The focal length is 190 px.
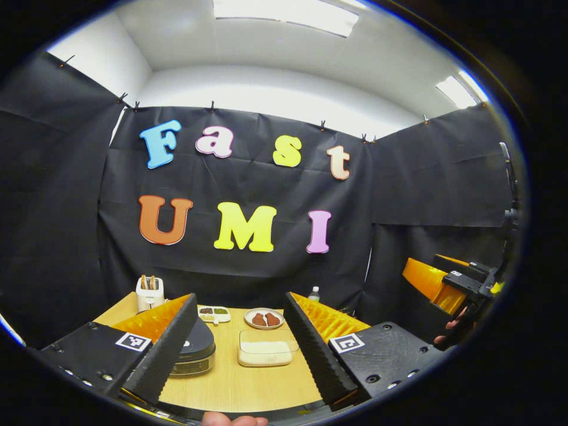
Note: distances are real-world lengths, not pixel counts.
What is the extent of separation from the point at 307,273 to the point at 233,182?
0.735 metres

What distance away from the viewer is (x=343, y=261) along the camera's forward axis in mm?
1077

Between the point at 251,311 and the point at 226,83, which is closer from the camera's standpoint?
the point at 251,311

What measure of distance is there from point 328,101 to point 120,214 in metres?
2.067

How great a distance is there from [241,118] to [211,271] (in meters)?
1.069

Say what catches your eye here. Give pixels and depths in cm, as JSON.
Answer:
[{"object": "rice cooker", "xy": [194, 350], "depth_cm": 26.8}]

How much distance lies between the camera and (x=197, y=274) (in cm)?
90.1

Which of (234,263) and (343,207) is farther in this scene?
(343,207)

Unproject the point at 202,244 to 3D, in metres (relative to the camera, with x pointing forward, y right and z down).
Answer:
(0.938, -0.434, 0.197)

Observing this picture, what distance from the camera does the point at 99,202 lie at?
683 millimetres

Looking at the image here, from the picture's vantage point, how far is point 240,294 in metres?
0.970

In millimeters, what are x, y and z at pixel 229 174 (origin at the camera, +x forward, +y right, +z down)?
(995, -294, -247)

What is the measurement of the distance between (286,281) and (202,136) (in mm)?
1098

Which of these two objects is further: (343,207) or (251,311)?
(343,207)

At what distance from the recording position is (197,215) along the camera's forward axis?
3.081ft

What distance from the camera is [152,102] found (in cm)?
96.1

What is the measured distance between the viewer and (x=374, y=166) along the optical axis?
3.900 feet

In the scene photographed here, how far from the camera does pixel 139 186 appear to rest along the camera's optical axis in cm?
82.6
